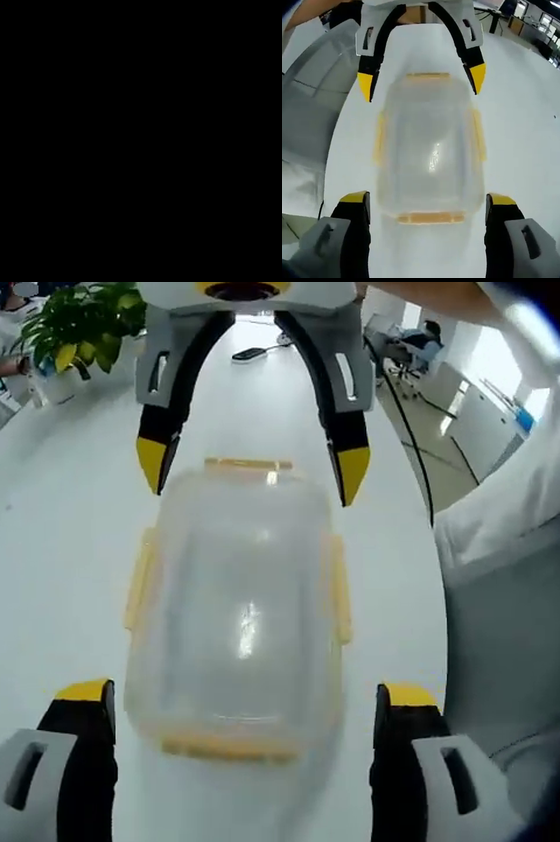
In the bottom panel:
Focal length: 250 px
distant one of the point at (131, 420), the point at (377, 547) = The point at (131, 420).
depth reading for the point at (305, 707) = 163 mm.
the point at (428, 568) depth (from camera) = 229 mm.
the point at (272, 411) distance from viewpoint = 319 mm.
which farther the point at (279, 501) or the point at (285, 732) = The point at (279, 501).
